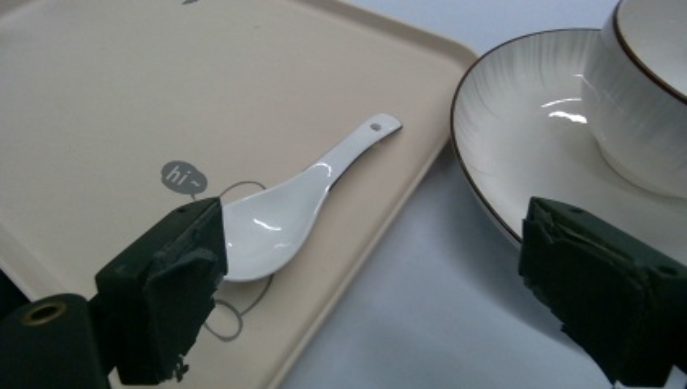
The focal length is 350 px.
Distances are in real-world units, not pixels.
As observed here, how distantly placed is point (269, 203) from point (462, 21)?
216mm

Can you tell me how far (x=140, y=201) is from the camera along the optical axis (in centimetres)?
19.3

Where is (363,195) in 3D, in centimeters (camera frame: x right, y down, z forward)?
(1.1, 0.1, 19.0)

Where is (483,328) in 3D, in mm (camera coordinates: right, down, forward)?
(62, 59, 155)

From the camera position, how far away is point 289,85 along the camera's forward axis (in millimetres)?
239

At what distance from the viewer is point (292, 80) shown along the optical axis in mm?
242

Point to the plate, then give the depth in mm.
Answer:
[525, 136], 202 mm

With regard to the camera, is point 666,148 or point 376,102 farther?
point 376,102

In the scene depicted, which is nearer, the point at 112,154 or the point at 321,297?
the point at 321,297

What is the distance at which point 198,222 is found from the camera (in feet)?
0.261

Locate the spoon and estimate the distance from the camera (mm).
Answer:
(294, 201), 180 mm

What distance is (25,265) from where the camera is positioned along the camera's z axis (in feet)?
0.571

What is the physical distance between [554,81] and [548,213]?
0.179 meters

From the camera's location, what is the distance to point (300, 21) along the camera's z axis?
0.278 m

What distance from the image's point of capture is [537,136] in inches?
7.95

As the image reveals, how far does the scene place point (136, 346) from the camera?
62mm

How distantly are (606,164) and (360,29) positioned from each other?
0.614 feet

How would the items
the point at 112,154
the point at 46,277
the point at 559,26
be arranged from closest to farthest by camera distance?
the point at 46,277 < the point at 112,154 < the point at 559,26

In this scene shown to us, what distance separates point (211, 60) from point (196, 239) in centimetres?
21.8
